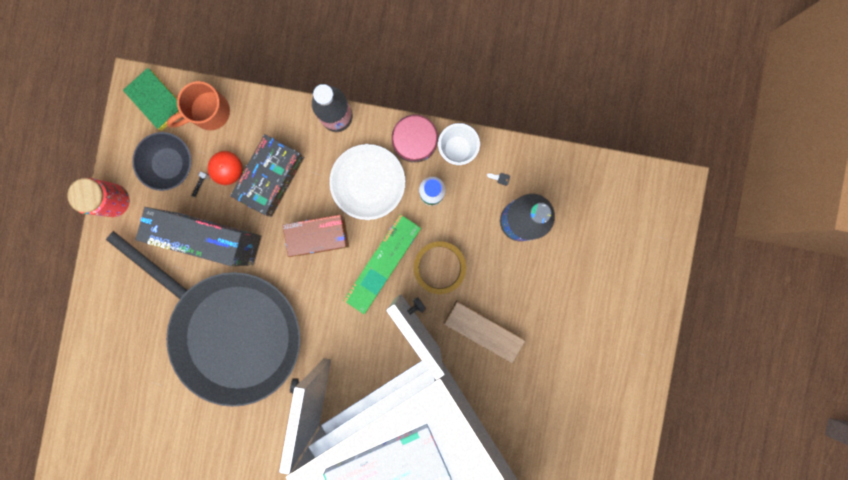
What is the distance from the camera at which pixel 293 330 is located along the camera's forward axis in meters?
1.672

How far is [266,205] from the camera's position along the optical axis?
1.626 m

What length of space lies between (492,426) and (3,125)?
5.433 feet

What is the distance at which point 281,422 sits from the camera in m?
1.695

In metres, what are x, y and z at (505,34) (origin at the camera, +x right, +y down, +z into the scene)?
(0.223, -0.563, 2.530)

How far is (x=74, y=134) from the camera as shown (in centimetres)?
252.5

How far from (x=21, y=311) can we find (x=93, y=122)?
55.1cm

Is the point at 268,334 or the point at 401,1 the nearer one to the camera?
the point at 268,334

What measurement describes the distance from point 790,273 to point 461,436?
5.065 feet

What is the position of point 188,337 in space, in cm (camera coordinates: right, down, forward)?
(-43.2, 17.9, 169.4)

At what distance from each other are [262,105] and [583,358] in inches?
29.64

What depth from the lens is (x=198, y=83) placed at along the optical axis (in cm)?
161.5

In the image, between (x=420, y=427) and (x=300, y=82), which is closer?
(x=420, y=427)

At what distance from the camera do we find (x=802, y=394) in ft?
8.242

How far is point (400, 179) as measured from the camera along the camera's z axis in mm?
1677

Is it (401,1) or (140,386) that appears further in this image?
(401,1)

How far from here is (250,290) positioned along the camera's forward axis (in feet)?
5.564
